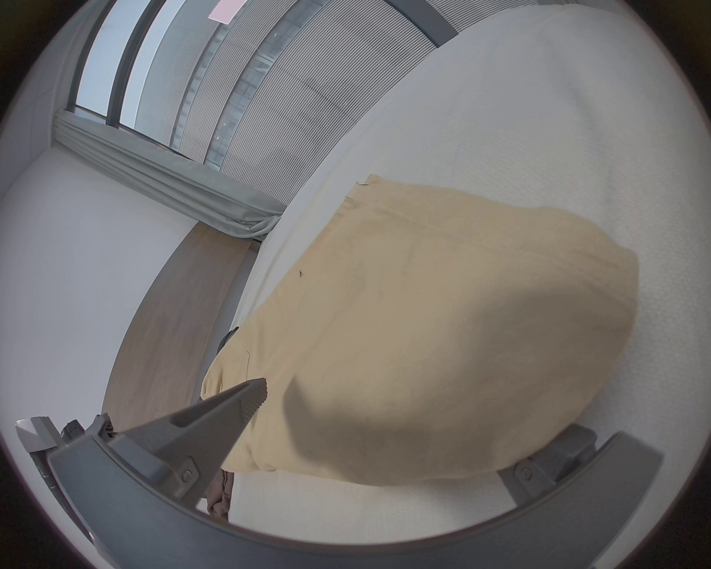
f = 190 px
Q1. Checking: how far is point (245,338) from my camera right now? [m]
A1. about 0.245 m

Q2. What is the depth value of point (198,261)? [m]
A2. about 0.901 m

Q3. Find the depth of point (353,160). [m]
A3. about 0.351 m

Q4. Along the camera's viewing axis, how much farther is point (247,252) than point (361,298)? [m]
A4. about 1.025 m

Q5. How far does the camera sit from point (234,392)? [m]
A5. about 0.067 m

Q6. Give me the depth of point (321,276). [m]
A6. about 0.185 m

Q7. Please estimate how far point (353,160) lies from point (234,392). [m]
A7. about 0.416 m

